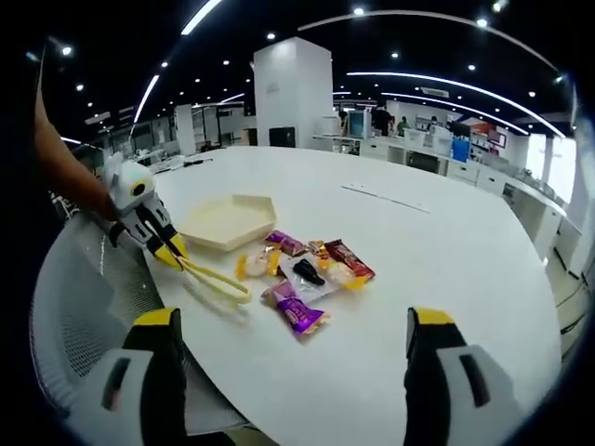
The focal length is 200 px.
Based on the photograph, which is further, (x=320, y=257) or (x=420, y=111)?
(x=420, y=111)

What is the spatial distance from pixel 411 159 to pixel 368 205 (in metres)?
3.11

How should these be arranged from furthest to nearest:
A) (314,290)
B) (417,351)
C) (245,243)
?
(245,243) > (314,290) > (417,351)

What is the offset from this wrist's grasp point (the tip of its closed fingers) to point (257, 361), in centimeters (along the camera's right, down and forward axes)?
(-5.1, 8.9, 4.0)

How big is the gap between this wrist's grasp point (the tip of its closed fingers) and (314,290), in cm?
11.8

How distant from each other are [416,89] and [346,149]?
4205 millimetres

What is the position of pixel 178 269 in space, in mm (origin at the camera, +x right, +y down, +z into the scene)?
(-203, 78, 292)

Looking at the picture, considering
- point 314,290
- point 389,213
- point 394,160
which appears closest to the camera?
point 314,290

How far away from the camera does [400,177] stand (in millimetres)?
729

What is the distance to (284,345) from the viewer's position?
18.6cm

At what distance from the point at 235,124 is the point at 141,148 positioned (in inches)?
126.73

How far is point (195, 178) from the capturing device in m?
0.81

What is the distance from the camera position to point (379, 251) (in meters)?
0.32

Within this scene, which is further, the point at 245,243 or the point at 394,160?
the point at 394,160

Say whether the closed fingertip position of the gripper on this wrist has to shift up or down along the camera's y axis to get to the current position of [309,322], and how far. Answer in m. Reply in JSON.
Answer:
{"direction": "down", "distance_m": 0.055}

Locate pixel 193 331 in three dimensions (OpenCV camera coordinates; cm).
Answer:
(-12.6, 13.2, 19.4)

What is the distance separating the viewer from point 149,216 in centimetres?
25.5

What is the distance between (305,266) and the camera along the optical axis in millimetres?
272

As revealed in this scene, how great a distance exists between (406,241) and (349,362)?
0.27 m

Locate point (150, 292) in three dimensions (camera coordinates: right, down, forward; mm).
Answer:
(-236, 110, 242)

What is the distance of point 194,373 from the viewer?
0.502 feet

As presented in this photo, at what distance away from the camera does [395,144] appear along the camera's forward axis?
202.1 centimetres

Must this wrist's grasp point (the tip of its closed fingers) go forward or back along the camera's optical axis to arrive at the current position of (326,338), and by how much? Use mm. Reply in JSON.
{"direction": "forward", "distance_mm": 64}

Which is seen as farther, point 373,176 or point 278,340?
point 373,176

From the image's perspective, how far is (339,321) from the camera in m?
0.21

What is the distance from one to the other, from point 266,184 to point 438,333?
65.5 centimetres

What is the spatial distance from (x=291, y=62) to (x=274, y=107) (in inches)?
34.24
